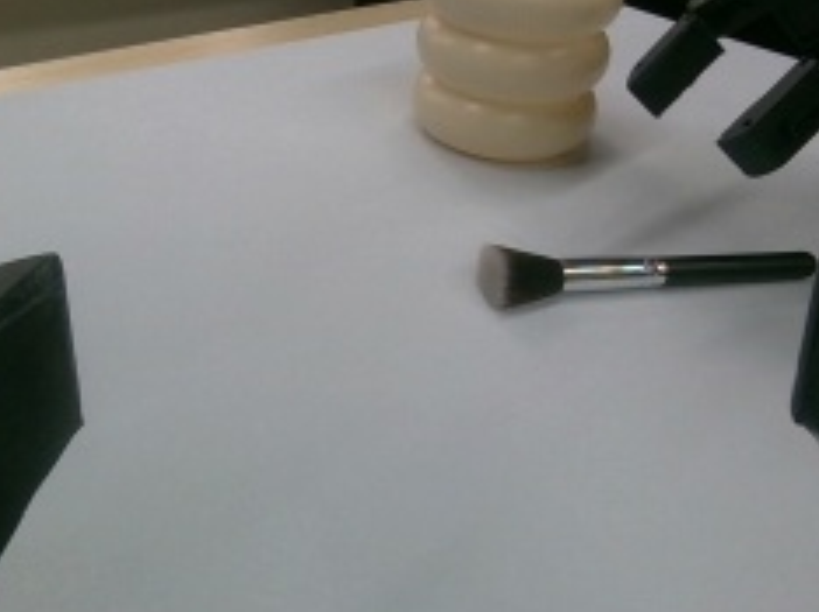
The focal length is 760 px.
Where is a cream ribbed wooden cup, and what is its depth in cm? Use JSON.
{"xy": [523, 8], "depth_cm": 35.2}
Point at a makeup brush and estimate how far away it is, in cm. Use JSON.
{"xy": [519, 274], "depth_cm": 28.8}
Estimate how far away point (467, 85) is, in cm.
38.3
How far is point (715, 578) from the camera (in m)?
0.20
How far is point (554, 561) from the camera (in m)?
0.20
